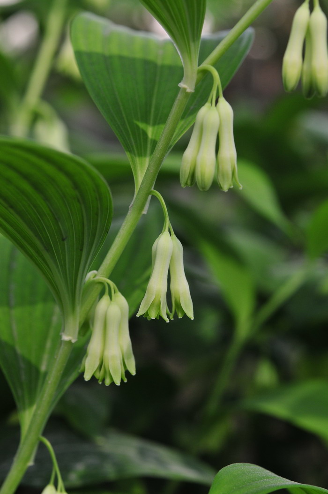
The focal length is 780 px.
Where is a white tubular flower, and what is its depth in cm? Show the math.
Location: (226, 147)
Edges: (222, 96), (226, 191)
Apparent size = sqrt((226 - 222)^2 + (191 - 96)^2) = 95 px
Actual size: about 2.2 cm
Depth = focal length * actual size / apparent size = 780 * 2.2 / 95 = 18.1 cm
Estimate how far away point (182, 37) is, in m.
0.181
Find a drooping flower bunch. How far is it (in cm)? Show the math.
Location: (160, 276)
Edges: (156, 191), (167, 322)
Apparent size = sqrt((167 - 156)^2 + (322 - 191)^2) = 131 px
Actual size: about 3.1 cm
Depth = focal length * actual size / apparent size = 780 * 3.1 / 131 = 18.5 cm
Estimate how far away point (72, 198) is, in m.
0.169
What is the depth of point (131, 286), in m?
0.225
